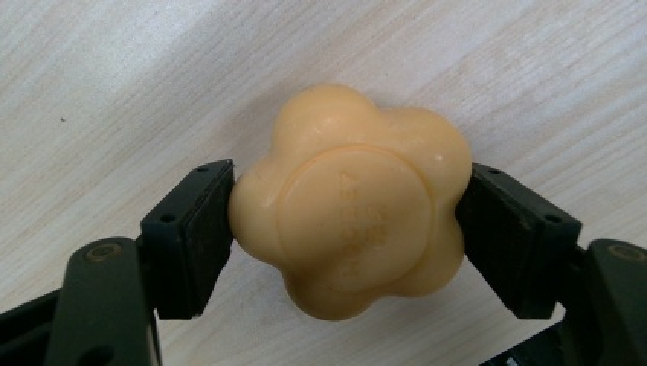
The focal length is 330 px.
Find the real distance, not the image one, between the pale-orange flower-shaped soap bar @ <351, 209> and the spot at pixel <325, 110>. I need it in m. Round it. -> 0.02 m
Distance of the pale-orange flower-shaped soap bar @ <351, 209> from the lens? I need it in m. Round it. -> 0.07 m
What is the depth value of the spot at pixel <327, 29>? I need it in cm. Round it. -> 10 cm
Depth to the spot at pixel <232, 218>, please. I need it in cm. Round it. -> 8 cm
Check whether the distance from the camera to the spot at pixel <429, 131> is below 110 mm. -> yes
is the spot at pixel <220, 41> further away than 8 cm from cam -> yes
